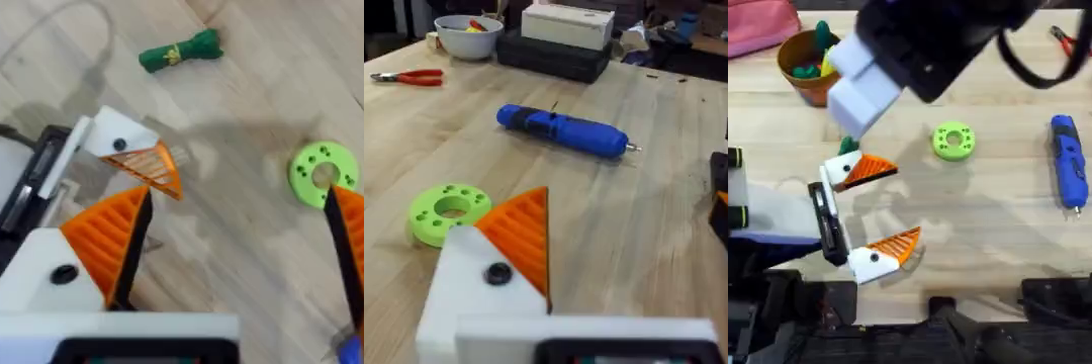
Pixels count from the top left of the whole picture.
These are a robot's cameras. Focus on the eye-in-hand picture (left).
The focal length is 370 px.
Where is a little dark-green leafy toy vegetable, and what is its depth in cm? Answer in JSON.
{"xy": [181, 50], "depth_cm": 44.3}
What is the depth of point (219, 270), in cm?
50.5
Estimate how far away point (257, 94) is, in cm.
47.7
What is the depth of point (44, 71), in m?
0.45
